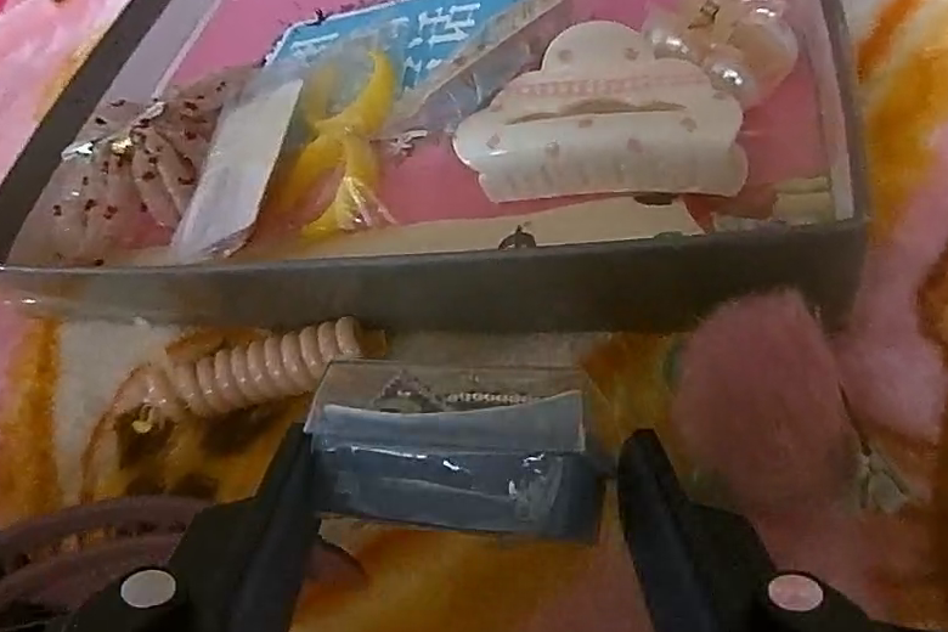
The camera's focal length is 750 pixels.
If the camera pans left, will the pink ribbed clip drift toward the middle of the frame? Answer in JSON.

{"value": "yes"}

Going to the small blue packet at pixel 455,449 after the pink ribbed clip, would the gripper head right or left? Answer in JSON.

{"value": "right"}

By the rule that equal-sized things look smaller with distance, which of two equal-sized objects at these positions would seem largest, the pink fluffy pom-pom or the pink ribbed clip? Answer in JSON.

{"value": "the pink fluffy pom-pom"}

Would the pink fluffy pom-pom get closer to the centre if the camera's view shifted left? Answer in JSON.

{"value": "no"}

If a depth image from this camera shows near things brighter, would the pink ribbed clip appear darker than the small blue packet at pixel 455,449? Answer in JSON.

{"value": "yes"}

